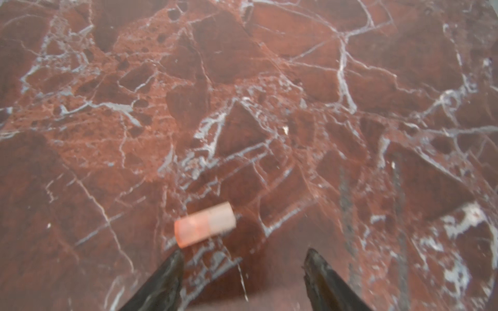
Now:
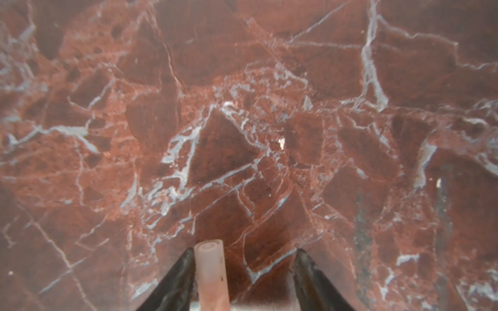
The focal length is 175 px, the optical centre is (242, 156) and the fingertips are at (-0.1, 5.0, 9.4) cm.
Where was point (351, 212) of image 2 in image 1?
[337, 183]
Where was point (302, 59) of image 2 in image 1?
[298, 74]
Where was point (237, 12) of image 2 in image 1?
[252, 37]
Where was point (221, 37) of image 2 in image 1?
[241, 52]
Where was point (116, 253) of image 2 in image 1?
[151, 209]
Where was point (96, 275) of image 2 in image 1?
[132, 228]
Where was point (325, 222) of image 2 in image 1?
[319, 189]
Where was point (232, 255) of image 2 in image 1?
[250, 213]
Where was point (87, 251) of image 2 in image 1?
[125, 206]
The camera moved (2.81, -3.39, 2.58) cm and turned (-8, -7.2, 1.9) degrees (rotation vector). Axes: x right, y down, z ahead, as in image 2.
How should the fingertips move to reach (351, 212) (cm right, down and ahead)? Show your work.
Match in image 1: (337, 183)
Lens distortion: small
With the camera's turn undone = (337, 183) rotated by (8, 7.2, -1.9) degrees = (367, 156)
Parallax in y = 156 − 212 = -56 px
Pixels from centre = 156 − 156 = 0 px
Depth = (focal length × move down − pixels from centre × move ahead) ÷ parallax = (175 × (-3.39) − 0 × 2.58) ÷ (-56) = (-593.25 − 0) ÷ (-56) = -593.25 ÷ (-56) = 10.6 cm
Right of the camera ≈ 6.6 cm
Down from the camera ≈ 3.2 cm
From the fingertips = (right, down, depth) − fingertips = (6.6, 3.2, 10.6) − (-0.1, 5.0, 9.4) = (6.7, -1.8, 1.2) cm
Would the fingertips close on that exact spot? no
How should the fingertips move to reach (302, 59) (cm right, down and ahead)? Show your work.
Match in image 1: (298, 74)
Lens distortion: small
With the camera's turn undone = (298, 74) rotated by (8, 7.2, -1.9) degrees = (326, 34)
Parallax in y = 34 − 59 = -25 px
Pixels from centre = 34 − 156 = -122 px
Depth = (focal length × move down − pixels from centre × move ahead) ÷ parallax = (175 × (-3.39) − (-122) × 2.58) ÷ (-25) = (-593.25 − (-314.76)) ÷ (-25) = -278.49 ÷ (-25) = 11.1 cm
Right of the camera ≈ 3.8 cm
Down from the camera ≈ -5.8 cm
From the fingertips = (right, down, depth) − fingertips = (3.8, -5.8, 11.1) − (-0.1, 5.0, 9.4) = (3.9, -10.8, 1.7) cm
Would the fingertips close on that exact spot? no
